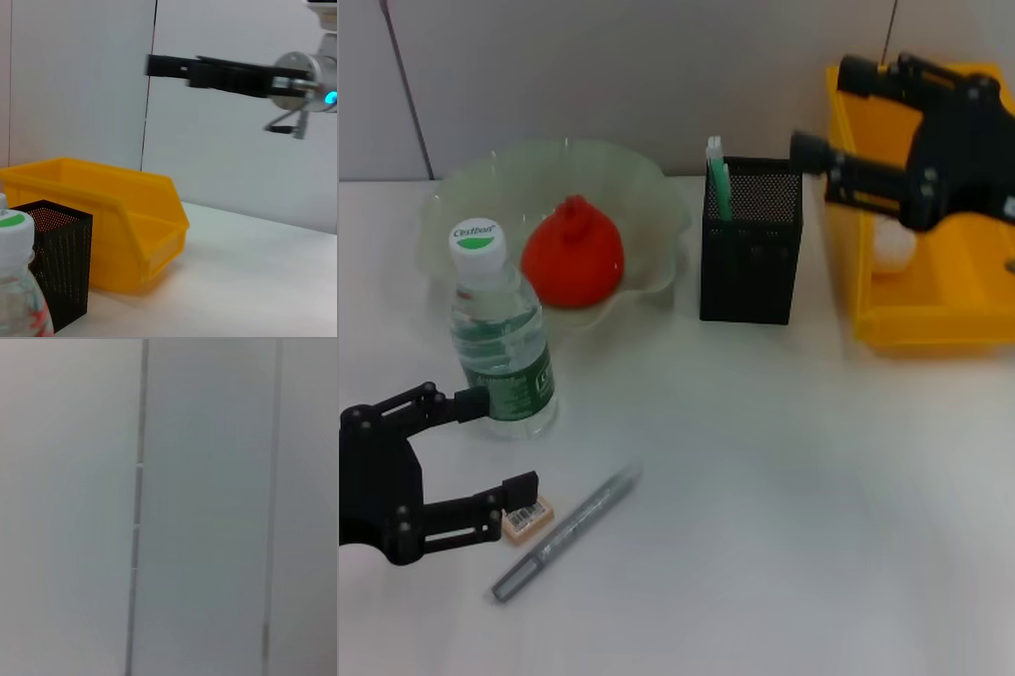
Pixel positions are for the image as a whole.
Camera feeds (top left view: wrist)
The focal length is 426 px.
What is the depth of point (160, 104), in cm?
91.6
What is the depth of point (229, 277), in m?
0.572
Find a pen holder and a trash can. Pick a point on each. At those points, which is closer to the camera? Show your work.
Pen holder: pixel (65, 259), depth ≈ 40.6 cm
Trash can: pixel (117, 225), depth ≈ 47.3 cm
Compare the depths: 40.6 < 47.3
Closer: pen holder
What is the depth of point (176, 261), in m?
0.610
